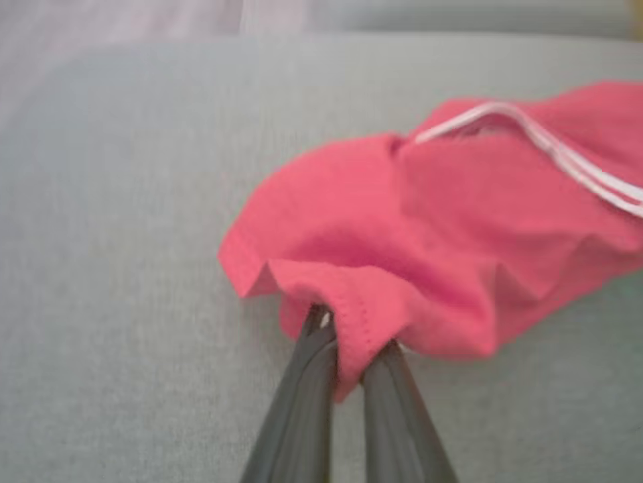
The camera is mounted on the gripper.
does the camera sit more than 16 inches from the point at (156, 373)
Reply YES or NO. NO.
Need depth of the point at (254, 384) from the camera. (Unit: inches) The point at (254, 384) sits 6.9 inches from the camera.
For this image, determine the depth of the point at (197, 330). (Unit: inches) From where the picture was taken, the point at (197, 330) is about 7.5 inches away.
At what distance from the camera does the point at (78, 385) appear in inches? The point at (78, 385) lies at roughly 6.9 inches from the camera.
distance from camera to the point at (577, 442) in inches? The point at (577, 442) is at a depth of 6.4 inches.
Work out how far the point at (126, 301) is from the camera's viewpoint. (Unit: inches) The range from the camera to the point at (126, 301) is 7.8 inches.
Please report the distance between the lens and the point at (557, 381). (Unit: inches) The distance from the camera to the point at (557, 381) is 6.8 inches.
